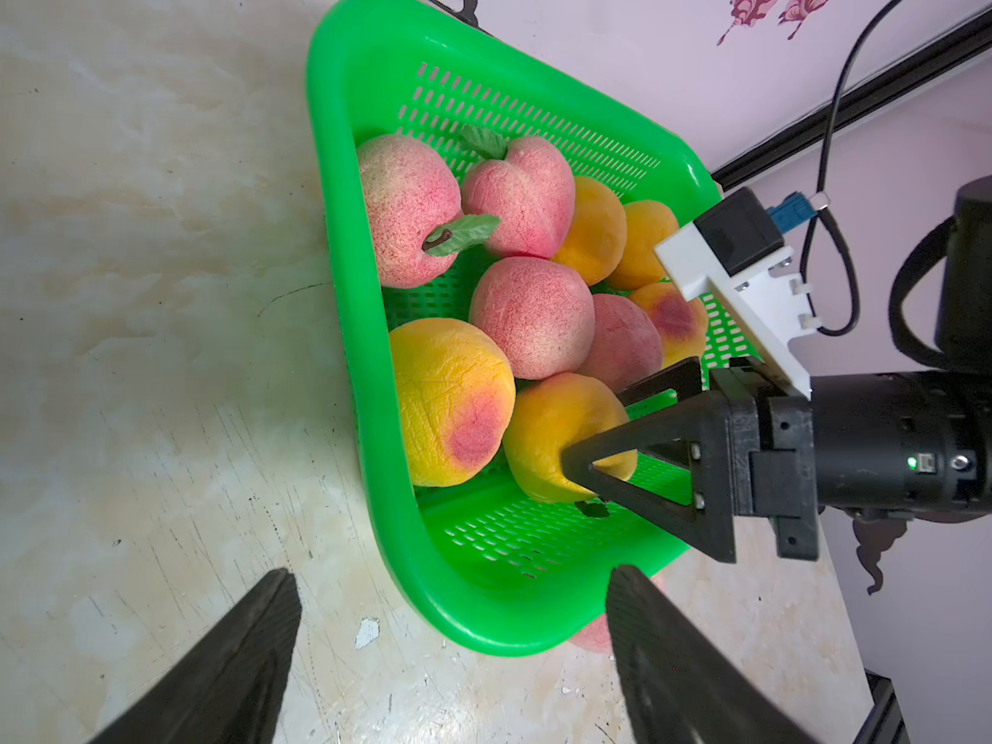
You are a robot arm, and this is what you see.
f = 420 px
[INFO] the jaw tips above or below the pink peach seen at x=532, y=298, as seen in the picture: below
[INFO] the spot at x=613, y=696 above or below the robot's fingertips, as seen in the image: below
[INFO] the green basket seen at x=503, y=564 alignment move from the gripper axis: 2.5 cm right, 6.8 cm down
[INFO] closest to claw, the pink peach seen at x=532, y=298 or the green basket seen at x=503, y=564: green basket
